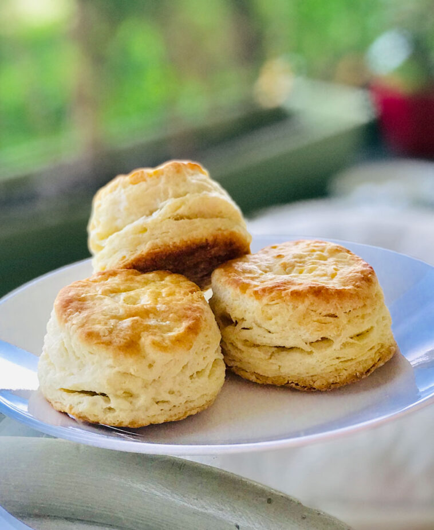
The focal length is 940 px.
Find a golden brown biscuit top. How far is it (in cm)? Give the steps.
Location: (298, 271)
Opposite edges: (212, 274), (373, 270)
Size in the image = √((373 − 212)² + (274 − 270)²) = 161 px
Real size ≈ 5.9 cm
Depth = focal length × real size ÷ size in the image = 940 × 5.9 ÷ 161 = 34.4 cm
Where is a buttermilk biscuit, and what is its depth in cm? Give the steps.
Location: (301, 316)
Opposite edges: (210, 301), (390, 332)
Size in the image = √((390 − 210)² + (332 − 301)²) = 183 px
Real size ≈ 6.4 cm
Depth = focal length × real size ÷ size in the image = 940 × 6.4 ÷ 183 = 32.9 cm
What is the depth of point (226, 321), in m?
0.345
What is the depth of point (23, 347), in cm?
34.6
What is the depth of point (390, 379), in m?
0.318
